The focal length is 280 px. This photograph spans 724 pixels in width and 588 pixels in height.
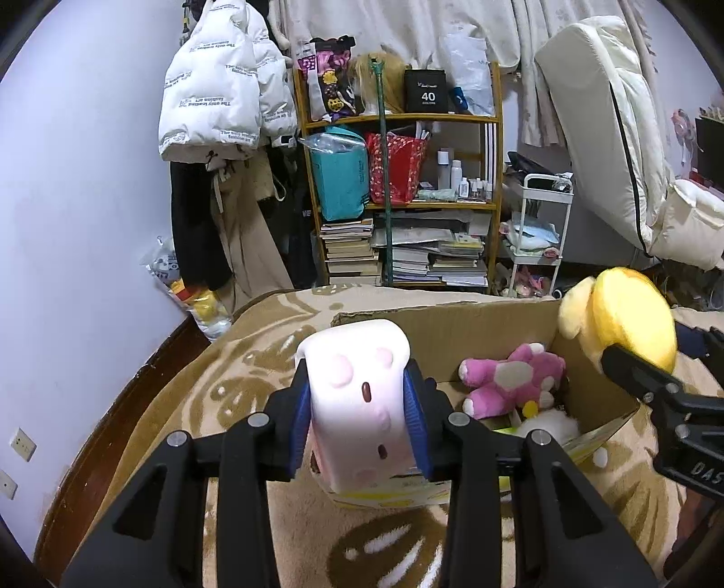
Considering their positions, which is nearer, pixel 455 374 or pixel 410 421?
pixel 410 421

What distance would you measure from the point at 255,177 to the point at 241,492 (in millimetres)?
1032

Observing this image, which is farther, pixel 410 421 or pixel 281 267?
pixel 281 267

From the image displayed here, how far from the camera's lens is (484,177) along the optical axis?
40.92 inches

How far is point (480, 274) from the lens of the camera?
42.22 inches

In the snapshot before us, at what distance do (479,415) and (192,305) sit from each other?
1049 mm

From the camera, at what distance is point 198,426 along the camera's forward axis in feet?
0.926

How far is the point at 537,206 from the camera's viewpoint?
3.089 feet

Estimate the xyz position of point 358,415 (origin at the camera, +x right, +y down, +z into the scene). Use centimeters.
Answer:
(0.0, 4.7, 10.1)

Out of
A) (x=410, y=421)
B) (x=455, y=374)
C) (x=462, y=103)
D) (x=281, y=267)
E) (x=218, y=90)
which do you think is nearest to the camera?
(x=410, y=421)

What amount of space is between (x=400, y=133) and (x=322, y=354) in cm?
94.6

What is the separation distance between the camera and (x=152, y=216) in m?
0.835

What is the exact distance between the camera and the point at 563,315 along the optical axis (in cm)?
12.1

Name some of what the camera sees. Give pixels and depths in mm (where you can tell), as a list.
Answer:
- crowded wooden shelf [398,204]: 952 mm
- pink-and-white roll-shaped soft toy [353,362]: 108 mm
- hanging white jacket [217,91]: 502 mm
- white cart [539,235]: 814 mm
- propped cream mattress [602,136]
- pink plush [512,376]: 237 mm

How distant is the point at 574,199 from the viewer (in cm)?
100.0

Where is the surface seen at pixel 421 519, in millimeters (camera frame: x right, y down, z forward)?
(54, 194, 179)

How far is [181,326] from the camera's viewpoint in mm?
1060

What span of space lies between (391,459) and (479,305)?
17.7 centimetres
